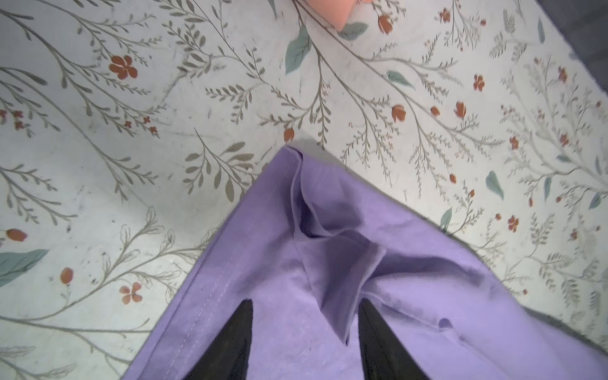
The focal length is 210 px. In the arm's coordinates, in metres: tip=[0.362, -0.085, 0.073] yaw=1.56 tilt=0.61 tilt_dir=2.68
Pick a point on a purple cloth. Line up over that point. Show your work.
Purple cloth: pixel (311, 219)
Going straight down, the gripper lands at: (277, 274)
Offset right in the picture: about 0.023 m
Offset up in the picture: about 0.035 m
Picture right, in the arm's axes = (cos(yaw), sin(yaw)) = (cos(1.56), sin(1.56)) = (0.011, 1.000)
Picture up, in the arm's axes = (-sin(yaw), cos(yaw)) = (-1.000, 0.011)
Move = offset right * picture right + offset up * picture up = 0.023 * (0.011, 1.000) + 0.035 * (-1.000, 0.011) = (-0.035, 0.023) m
Target = tip + move = (0.362, -0.085) + (-0.035, 0.023) = (0.327, -0.062) m
Length of the move = sqrt((-0.035)^2 + 0.023^2) = 0.042 m
Lined up to begin with (within 0.02 m)? 0.042 >= 0.02, so no
